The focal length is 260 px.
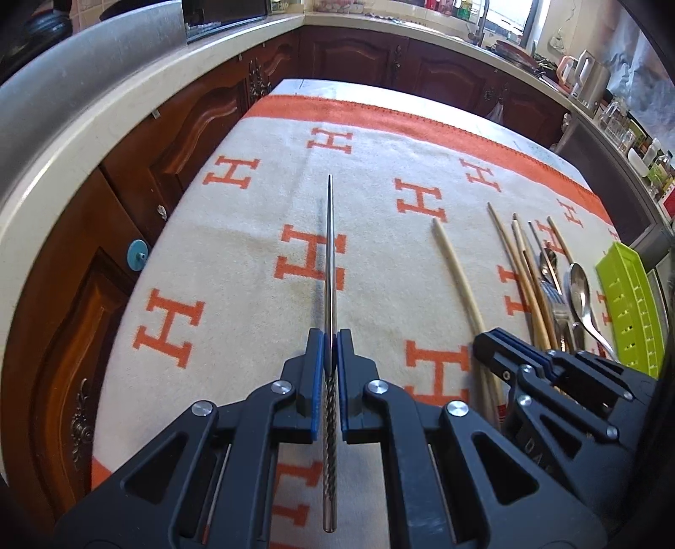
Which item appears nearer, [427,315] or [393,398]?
[393,398]

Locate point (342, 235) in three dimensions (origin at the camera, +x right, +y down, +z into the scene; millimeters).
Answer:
(8, -22, 188)

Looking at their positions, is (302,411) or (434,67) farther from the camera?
(434,67)

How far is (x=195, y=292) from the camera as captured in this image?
15.6cm

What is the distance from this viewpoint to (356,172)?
0.228 meters

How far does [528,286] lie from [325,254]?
0.564 ft

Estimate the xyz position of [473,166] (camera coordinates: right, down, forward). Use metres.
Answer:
(0.169, -0.118, 0.259)

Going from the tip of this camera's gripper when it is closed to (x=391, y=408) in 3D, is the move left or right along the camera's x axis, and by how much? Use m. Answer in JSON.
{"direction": "right", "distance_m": 0.017}

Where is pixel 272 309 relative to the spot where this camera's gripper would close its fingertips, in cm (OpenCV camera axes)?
(-3.5, -0.8, 2.4)

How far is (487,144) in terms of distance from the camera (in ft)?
0.984

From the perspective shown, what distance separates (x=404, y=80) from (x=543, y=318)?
88.6 centimetres

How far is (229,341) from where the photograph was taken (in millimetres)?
142

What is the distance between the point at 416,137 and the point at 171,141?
12.10 inches

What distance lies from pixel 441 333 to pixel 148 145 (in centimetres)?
33.2

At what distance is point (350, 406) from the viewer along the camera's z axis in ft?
0.228

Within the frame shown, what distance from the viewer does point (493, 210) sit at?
0.721 feet

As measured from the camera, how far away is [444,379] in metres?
0.138

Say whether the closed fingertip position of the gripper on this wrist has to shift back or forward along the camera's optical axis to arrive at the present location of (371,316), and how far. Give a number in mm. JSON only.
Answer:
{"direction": "forward", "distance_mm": 27}

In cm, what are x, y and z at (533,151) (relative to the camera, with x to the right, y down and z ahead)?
(37.8, -21.2, 33.9)

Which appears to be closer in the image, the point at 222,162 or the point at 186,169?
the point at 222,162

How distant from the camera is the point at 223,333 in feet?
0.472

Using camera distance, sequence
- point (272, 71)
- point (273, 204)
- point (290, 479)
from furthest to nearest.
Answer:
point (272, 71), point (273, 204), point (290, 479)

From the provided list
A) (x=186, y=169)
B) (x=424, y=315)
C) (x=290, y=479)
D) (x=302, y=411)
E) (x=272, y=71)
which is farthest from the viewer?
(x=272, y=71)

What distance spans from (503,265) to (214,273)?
8.92 inches

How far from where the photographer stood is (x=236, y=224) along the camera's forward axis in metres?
0.187

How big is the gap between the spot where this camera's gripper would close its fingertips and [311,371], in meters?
0.048

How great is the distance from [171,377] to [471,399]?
0.186 m
